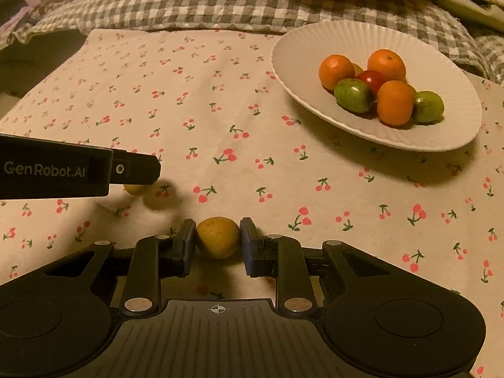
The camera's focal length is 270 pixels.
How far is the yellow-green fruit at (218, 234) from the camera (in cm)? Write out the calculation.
Actual size ≈ 2.1 cm
Opposite edges: (218, 216), (218, 259)
Apparent size = 259 − 216 = 43 px
Distance from the camera = focal length × actual size / apparent size = 270 × 2.1 / 43 = 13.2 cm
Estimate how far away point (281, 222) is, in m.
0.171
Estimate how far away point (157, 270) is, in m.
0.074
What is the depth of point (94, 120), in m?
0.280
